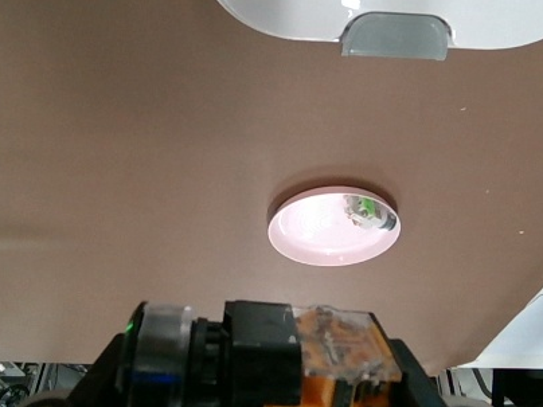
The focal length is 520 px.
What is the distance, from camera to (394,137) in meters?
0.600

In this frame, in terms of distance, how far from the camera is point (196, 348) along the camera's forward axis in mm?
126

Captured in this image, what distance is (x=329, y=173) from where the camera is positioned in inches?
25.85

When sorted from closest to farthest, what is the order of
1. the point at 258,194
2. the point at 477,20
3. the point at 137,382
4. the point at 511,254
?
the point at 137,382 → the point at 477,20 → the point at 258,194 → the point at 511,254

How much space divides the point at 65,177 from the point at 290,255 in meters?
0.331

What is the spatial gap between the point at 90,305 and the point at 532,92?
0.813m

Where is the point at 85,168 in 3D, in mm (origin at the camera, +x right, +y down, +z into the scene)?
(-229, -44, 651)

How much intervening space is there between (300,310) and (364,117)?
0.456 meters

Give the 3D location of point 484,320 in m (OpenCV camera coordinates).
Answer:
(0.421, 0.231, 1.022)

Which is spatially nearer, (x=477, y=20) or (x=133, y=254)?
(x=477, y=20)

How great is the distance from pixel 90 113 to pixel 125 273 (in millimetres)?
372

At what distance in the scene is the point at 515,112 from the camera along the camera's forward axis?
1.845ft

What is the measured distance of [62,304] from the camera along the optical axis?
0.974m

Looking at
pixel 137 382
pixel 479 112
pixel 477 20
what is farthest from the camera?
pixel 479 112

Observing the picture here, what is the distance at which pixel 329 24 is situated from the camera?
30.0 centimetres

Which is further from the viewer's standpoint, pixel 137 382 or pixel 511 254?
pixel 511 254

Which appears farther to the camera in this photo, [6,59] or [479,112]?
[479,112]

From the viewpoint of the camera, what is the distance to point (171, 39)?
49.1cm

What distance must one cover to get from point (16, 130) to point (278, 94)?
0.994 feet

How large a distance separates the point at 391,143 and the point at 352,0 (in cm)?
33.6

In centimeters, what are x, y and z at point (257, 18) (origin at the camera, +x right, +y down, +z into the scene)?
(-0.8, -10.8, 29.9)

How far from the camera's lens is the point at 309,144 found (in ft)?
2.004

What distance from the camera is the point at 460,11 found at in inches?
11.47
